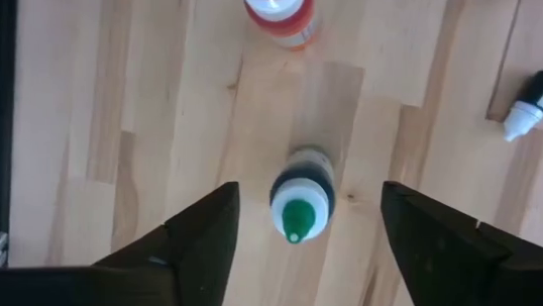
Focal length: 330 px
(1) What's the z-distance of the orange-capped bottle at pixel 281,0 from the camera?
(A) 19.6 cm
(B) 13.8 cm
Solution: B
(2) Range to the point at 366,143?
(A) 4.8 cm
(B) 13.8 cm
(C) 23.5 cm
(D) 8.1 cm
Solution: C
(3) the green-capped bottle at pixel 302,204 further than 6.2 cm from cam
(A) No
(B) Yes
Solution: B
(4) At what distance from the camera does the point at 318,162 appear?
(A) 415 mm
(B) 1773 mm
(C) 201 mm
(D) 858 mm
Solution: C
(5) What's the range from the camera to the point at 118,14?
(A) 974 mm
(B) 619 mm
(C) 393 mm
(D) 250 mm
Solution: D
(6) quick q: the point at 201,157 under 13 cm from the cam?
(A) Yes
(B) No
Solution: B
